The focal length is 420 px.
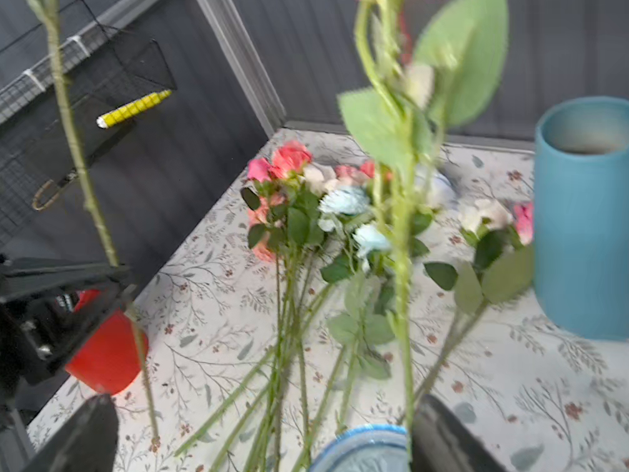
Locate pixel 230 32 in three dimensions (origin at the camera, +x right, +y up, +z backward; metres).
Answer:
(-0.178, 0.396, -0.817)

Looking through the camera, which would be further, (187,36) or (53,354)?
(187,36)

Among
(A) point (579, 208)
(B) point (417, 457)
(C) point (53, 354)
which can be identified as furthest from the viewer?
(A) point (579, 208)

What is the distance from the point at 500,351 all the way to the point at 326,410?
19.7 cm

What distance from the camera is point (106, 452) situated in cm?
9.0

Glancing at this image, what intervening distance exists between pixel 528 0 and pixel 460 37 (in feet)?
1.465

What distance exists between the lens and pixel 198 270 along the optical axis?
0.743 m

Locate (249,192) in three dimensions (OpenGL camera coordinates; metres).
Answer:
(-0.114, 0.071, -0.697)

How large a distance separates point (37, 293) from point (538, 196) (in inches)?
15.35

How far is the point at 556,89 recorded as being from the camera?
58.6 cm

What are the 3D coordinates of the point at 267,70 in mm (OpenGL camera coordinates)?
(-107, 343, -888)

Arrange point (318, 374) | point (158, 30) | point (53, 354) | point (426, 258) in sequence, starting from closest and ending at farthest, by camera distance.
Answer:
point (53, 354), point (318, 374), point (426, 258), point (158, 30)

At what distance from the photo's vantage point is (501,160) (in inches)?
25.29

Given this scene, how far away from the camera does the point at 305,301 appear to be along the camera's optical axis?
2.026 ft

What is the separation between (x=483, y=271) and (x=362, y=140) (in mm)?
395

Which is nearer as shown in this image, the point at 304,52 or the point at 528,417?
the point at 528,417

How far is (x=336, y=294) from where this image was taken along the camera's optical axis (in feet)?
1.988

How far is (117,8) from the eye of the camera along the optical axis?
63.7cm

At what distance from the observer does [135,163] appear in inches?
29.49

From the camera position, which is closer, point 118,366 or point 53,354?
point 53,354

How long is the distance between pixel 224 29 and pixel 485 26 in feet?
2.493

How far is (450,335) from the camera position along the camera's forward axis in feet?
1.689

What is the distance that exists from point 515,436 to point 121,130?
0.569 meters
